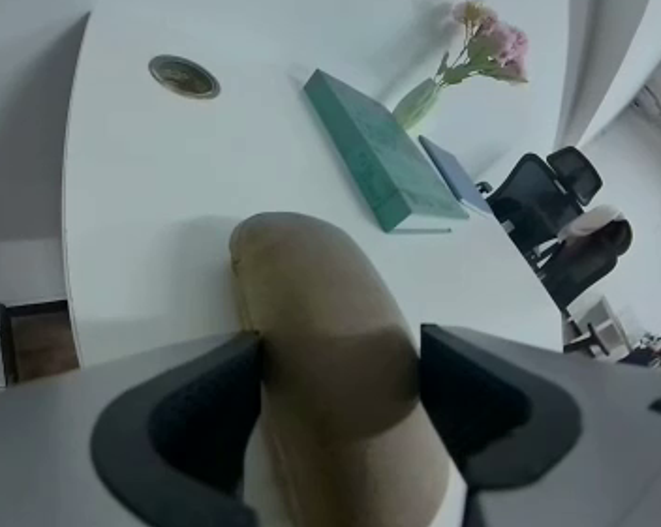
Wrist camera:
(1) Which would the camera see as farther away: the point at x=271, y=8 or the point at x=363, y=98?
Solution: the point at x=363, y=98
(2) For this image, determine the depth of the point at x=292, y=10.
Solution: around 250 millimetres
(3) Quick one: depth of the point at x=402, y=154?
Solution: around 331 millimetres
